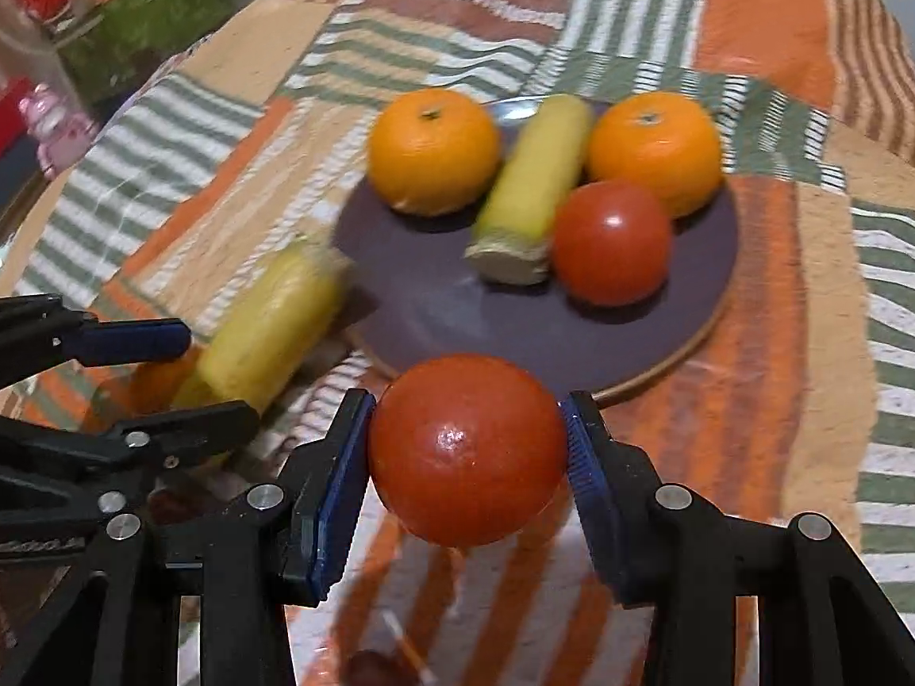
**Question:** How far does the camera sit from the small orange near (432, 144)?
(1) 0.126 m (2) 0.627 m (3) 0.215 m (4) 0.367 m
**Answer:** 3

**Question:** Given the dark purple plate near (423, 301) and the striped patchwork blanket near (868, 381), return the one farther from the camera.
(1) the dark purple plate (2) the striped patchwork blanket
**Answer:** 1

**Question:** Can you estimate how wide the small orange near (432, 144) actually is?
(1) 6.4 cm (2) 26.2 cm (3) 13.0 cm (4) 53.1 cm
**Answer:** 1

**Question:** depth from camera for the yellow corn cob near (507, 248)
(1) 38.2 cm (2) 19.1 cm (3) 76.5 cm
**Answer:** 2

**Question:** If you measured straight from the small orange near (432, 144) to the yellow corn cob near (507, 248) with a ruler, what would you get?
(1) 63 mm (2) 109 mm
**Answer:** 1

